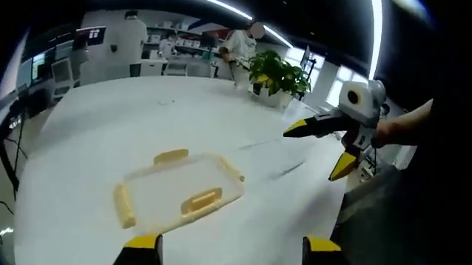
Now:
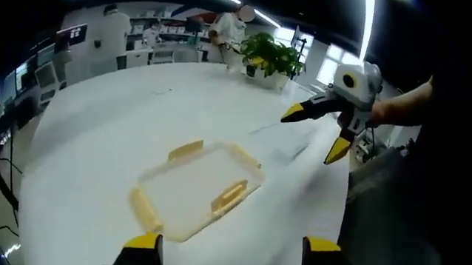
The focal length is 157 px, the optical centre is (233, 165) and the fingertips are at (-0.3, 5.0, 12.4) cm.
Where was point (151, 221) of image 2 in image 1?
[126, 214]
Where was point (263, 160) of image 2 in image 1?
[248, 174]
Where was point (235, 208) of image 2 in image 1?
[209, 215]
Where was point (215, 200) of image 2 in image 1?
[184, 203]
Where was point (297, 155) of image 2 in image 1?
[287, 172]
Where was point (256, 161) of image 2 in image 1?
[239, 174]
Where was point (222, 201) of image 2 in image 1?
[192, 205]
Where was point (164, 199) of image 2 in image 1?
[144, 197]
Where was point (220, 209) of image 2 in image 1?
[191, 213]
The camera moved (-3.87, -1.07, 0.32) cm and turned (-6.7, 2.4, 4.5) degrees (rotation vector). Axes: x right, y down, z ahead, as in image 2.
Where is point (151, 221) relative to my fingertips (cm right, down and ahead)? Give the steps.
Match in image 1: (126, 214)
Lens distortion: too large to triangulate
Estimated depth ≈ 14.1 cm
Right of the camera ≈ -8.7 cm
Down from the camera ≈ 6.0 cm
Offset = (right, down, depth) - fingertips = (-8.7, 6.0, 14.1) - (-0.3, 5.0, 12.4) = (-8.4, 1.0, 1.7) cm
Between the fingers? no
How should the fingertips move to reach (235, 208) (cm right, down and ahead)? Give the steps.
Match in image 1: (209, 215)
Lens distortion: small
With the camera's turn undone = (209, 215) rotated by (6.7, -2.4, -4.5) degrees = (206, 198)
Disparity in x = 206 - 235 = -29 px
Pixels from centre = 206 - 233 = -27 px
Depth = (focal length × move right - pixels from centre × move ahead) / disparity = (157 × (-3.87) - (-27) × 0.32) / (-29) = (-607.59 - (-8.64)) / (-29) = -598.95 / (-29) = 20.7 cm
Right of the camera ≈ 0.2 cm
Down from the camera ≈ 5.9 cm
Offset = (right, down, depth) - fingertips = (0.2, 5.9, 20.7) - (-0.3, 5.0, 12.4) = (0.5, 0.9, 8.3) cm
Between the fingers? no
